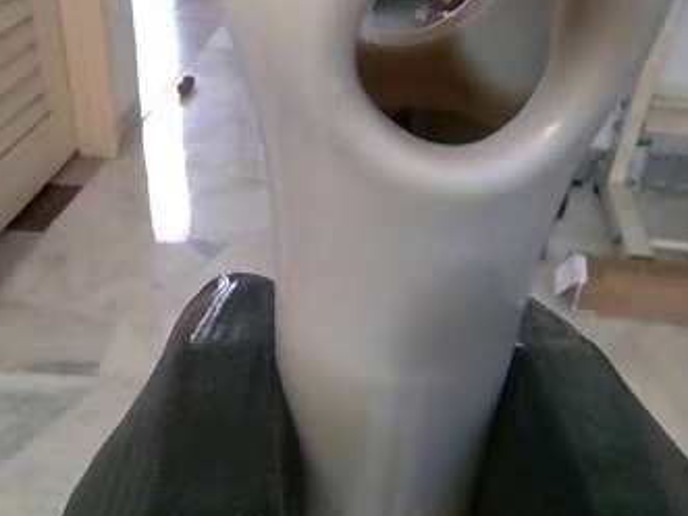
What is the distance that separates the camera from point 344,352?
0.068 m

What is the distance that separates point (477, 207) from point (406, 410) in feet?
0.064

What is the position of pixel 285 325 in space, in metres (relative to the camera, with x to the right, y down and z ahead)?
(-0.005, 0.006, 0.071)

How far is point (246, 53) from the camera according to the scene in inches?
2.44

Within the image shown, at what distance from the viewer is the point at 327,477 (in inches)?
3.05

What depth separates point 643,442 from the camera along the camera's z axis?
0.066 meters

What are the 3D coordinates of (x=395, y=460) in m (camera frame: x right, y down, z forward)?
(0.005, 0.018, 0.074)

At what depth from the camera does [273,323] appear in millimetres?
75

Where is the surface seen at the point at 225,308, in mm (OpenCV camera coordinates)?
(-11, 5, 76)

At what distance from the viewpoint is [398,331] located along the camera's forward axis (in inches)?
2.56

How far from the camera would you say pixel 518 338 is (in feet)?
0.256

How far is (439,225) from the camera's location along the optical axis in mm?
60

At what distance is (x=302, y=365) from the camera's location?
0.071 meters
